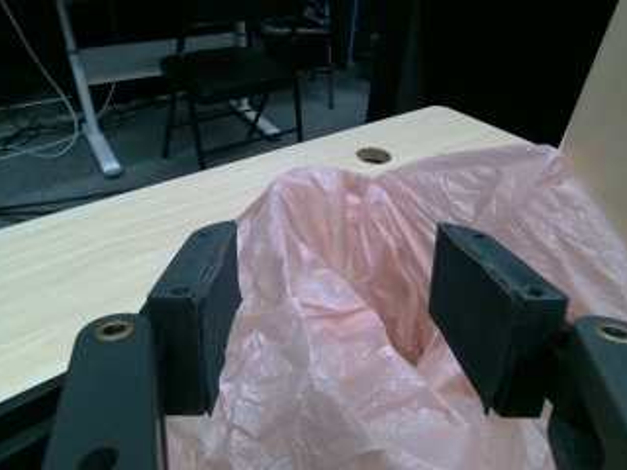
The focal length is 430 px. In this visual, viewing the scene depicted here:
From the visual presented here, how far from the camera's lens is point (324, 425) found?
12.5 cm

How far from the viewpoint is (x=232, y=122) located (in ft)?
6.859

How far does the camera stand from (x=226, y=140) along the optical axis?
194.5 cm

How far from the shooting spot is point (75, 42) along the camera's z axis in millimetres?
1641

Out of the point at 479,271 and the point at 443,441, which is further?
the point at 443,441

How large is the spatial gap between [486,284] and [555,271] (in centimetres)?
11.2

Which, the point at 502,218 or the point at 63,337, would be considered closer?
the point at 502,218

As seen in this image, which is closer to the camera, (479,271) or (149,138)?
(479,271)

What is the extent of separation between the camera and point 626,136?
6.79 inches

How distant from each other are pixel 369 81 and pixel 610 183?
2668 mm

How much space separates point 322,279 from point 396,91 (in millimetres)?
1663

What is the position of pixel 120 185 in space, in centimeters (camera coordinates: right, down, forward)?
(-75.3, -19.5, 162.5)

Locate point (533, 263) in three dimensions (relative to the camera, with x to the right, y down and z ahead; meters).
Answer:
(0.092, 0.012, 0.180)

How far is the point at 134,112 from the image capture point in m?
2.144

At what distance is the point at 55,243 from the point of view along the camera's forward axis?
0.410m

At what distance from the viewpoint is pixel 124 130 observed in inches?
78.22

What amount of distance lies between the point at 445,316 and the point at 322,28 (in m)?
2.250

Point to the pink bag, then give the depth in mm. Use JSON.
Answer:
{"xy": [355, 294], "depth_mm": 208}
